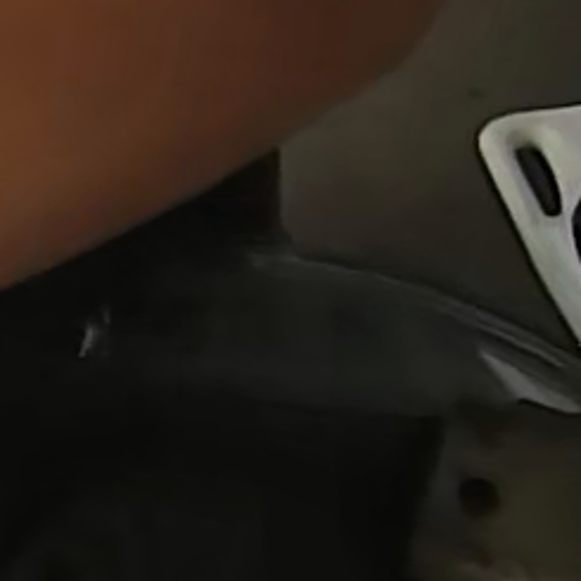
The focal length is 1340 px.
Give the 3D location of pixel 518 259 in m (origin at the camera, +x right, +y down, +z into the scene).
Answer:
(0.220, -0.029, 1.321)

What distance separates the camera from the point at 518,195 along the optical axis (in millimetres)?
1351

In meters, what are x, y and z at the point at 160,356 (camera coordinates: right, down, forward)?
(-0.036, 0.018, 0.368)

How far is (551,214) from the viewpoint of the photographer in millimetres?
1330

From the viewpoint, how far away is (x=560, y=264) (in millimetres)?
1297

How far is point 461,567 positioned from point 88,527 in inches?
3.73

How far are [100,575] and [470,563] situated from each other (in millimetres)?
94

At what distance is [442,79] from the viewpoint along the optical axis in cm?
145.8

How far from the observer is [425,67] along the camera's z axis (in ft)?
4.819

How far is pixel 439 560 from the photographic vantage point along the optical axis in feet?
1.130

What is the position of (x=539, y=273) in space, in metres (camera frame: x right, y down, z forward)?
(0.239, -0.015, 1.309)

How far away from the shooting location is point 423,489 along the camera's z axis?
0.355 metres

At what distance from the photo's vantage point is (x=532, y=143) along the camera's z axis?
137.9 cm

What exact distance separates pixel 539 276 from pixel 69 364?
984 mm

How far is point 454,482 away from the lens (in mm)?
351
